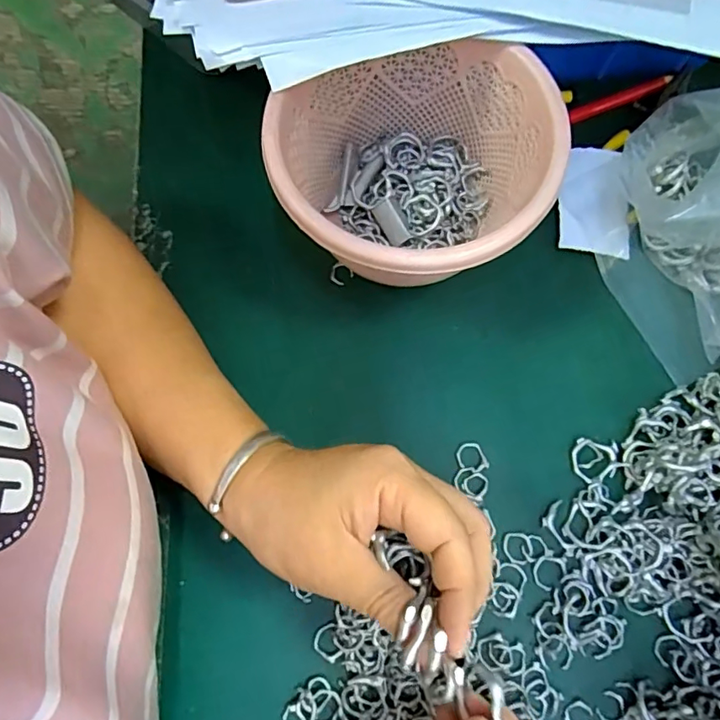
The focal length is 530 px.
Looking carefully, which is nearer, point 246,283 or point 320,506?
point 320,506

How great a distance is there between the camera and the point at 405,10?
266 mm

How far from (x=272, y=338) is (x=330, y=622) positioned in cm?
16.5

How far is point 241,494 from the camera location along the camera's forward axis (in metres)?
0.221

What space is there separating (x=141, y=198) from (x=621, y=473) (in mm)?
343

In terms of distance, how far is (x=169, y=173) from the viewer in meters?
0.356

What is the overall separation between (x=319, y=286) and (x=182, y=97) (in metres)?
0.182

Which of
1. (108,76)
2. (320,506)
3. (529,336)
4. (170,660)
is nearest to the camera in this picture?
(320,506)

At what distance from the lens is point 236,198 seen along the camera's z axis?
359 mm

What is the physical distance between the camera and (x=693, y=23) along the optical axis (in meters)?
0.256

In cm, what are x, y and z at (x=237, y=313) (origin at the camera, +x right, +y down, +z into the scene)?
(-7.7, -2.9, 33.2)

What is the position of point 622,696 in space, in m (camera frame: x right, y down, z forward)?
(0.135, 0.173, 0.271)

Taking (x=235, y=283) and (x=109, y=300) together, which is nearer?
(x=109, y=300)

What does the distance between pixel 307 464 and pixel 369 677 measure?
0.128 m

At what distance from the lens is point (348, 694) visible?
0.268m

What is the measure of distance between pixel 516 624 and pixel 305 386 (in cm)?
17.4

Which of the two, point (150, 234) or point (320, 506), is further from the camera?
point (150, 234)

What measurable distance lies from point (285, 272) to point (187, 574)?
0.611 feet

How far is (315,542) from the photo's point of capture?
0.207 metres

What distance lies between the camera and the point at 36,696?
0.158 metres

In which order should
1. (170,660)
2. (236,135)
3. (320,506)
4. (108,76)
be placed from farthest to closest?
(108,76), (236,135), (170,660), (320,506)

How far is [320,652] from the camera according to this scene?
0.905ft

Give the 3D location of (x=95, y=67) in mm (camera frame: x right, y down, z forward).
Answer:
(-704, -778, 1404)
